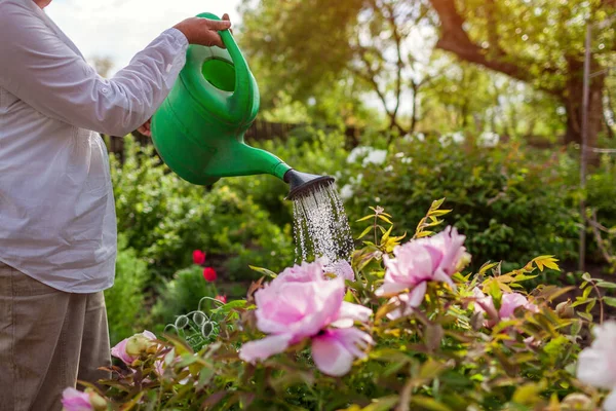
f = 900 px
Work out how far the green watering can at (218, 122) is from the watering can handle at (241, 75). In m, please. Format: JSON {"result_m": 0.12}
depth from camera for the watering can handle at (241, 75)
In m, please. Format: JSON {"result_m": 2.01}
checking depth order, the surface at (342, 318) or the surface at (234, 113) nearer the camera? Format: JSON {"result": "surface at (342, 318)"}
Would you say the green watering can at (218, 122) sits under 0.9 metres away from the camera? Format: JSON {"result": false}
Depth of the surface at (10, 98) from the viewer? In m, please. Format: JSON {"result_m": 1.84}
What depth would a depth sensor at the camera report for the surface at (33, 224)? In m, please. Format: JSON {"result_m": 1.83}
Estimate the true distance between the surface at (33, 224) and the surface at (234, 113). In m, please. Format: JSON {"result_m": 0.50}
